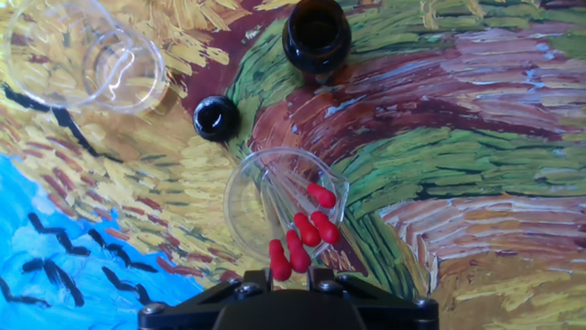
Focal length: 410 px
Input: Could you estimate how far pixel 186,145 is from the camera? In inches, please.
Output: 16.0 inches.
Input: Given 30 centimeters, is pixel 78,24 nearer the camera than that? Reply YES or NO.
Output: NO
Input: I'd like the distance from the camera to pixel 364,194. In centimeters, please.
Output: 40.1 centimeters.
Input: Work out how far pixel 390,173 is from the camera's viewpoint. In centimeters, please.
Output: About 39.9 centimeters.
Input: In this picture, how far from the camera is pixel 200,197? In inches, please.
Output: Maybe 16.0 inches.
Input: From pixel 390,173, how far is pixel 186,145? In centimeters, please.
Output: They're about 20.1 centimeters apart.
